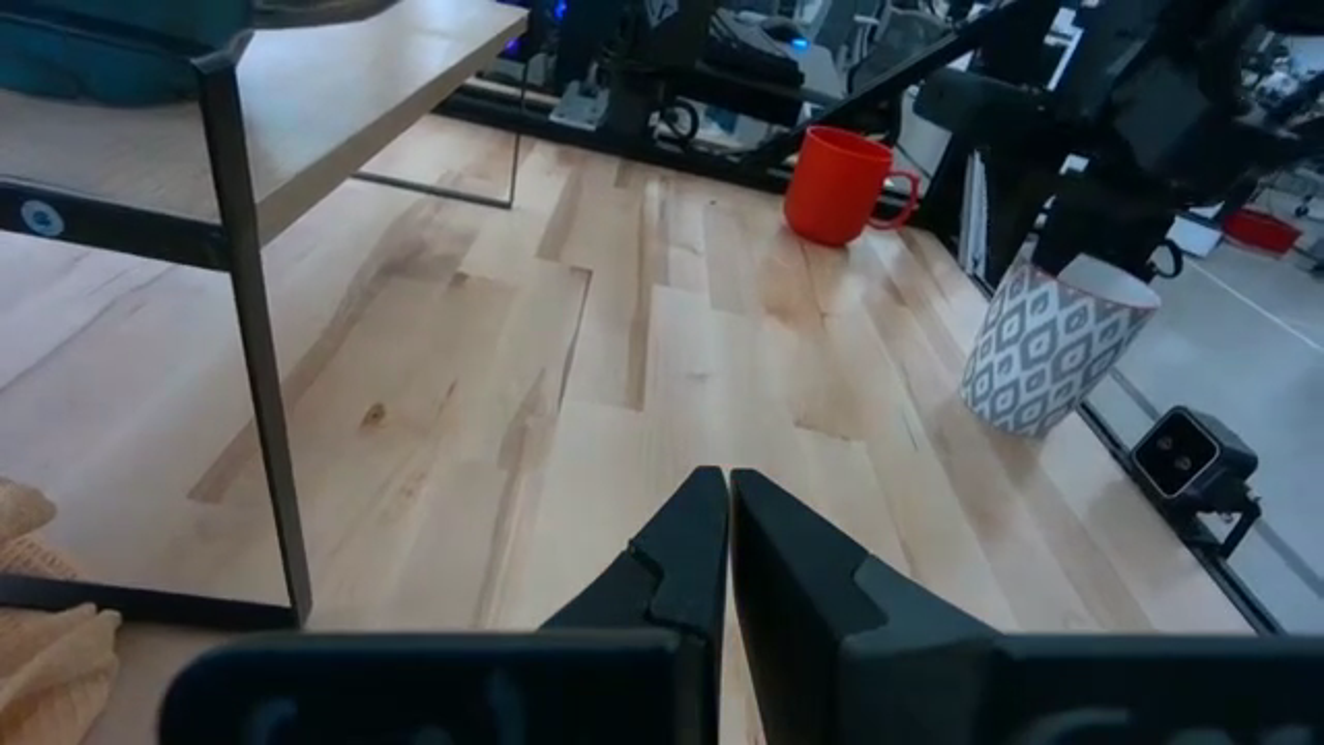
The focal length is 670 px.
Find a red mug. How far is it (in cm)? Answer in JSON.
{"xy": [843, 166], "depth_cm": 66.8}
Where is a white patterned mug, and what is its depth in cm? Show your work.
Position in the image: (1064, 321)
Edge pixels: (983, 417), (1103, 264)
Span in pixels = √((1103 - 983)² + (417 - 264)²) = 194 px
True span ≈ 12.7 cm
Depth = focal length × true span / span in pixels = 670 × 12.7 / 194 = 43.9 cm
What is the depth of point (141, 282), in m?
0.369
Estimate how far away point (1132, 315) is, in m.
0.410
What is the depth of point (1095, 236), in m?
0.393
